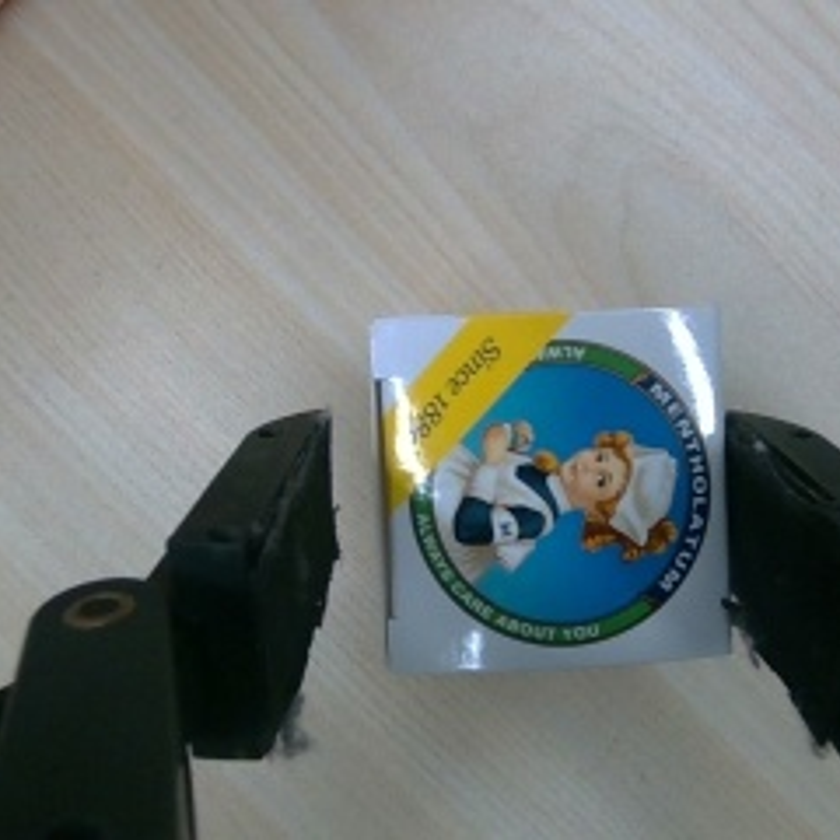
the small carton at <547, 411> aperture needed: 4.2 centimeters
